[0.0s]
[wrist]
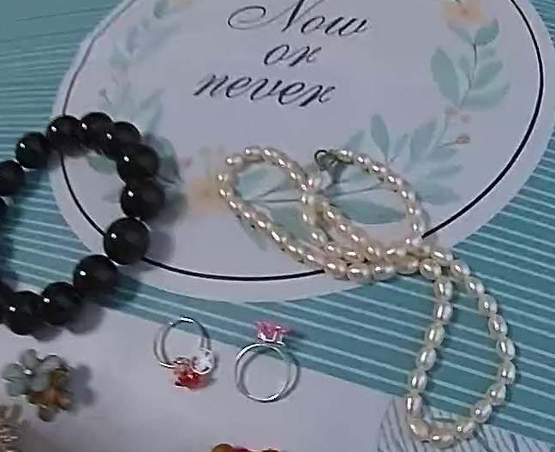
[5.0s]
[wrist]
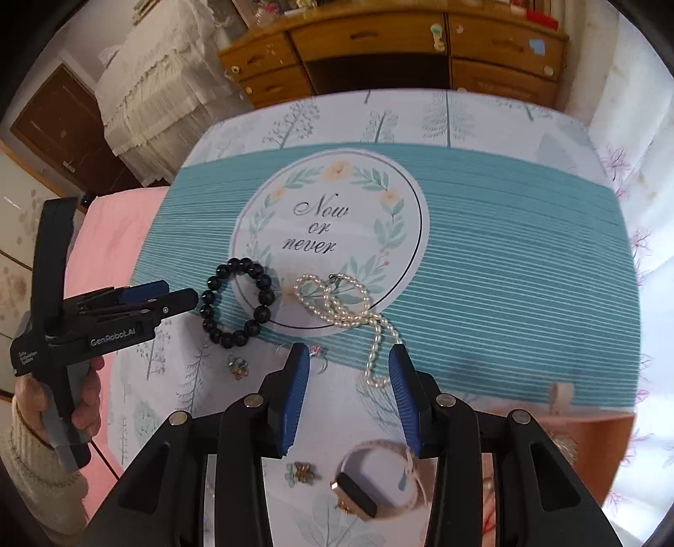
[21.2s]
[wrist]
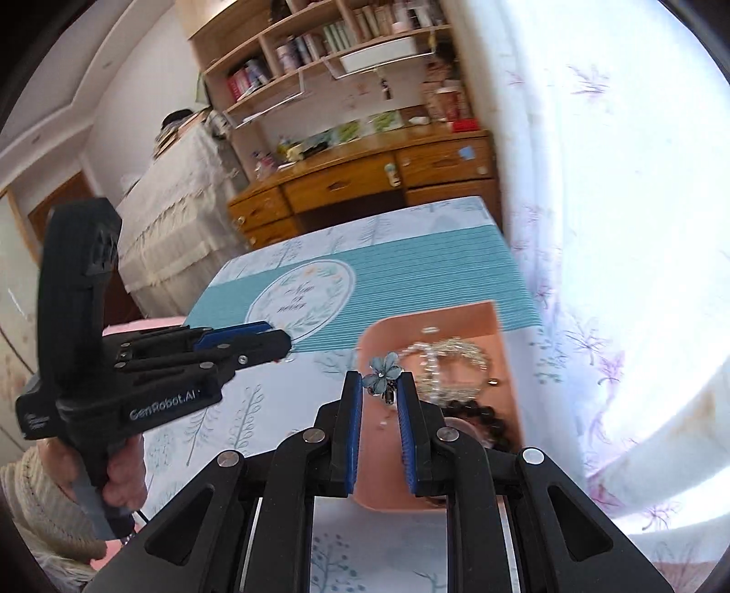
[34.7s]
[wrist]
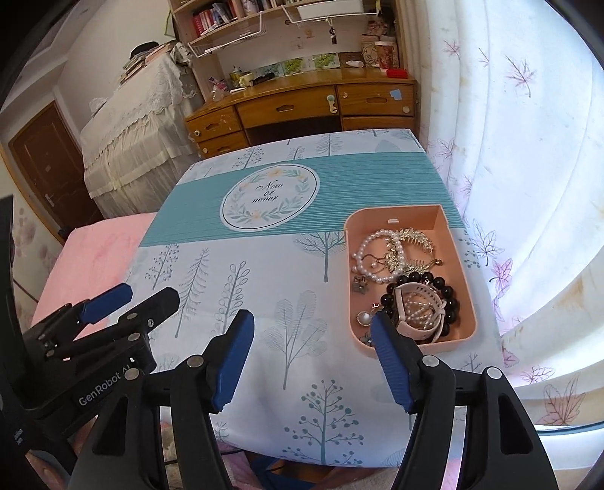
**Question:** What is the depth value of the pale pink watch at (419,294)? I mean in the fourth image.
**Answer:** I'd say 9.7 inches.

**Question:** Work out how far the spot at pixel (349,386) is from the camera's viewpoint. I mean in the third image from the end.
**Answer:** 7.3 inches from the camera.

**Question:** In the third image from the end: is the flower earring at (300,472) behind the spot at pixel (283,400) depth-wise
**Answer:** yep

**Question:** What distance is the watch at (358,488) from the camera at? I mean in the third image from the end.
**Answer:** It's about 5.9 inches away.

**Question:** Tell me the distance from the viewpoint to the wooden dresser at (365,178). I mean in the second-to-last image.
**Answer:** 38.7 inches or so.

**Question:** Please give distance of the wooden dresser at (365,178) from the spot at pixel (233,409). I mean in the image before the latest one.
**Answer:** It comes to 37.0 inches.

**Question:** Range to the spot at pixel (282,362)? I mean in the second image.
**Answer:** It's roughly 8.1 inches from the lens.

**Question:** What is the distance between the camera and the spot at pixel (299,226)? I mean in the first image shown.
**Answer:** 6.5 inches from the camera.

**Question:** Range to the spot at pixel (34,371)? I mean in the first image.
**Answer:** I'd say 6.4 inches.

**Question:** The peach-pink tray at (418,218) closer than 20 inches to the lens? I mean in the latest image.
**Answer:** yep

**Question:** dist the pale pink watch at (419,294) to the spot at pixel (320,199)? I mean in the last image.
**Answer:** approx 9.2 inches

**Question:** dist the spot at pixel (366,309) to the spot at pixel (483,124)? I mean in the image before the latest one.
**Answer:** It's about 35.9 inches.

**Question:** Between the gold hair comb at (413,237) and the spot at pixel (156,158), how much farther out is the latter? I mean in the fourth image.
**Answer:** That's about 32.4 inches.

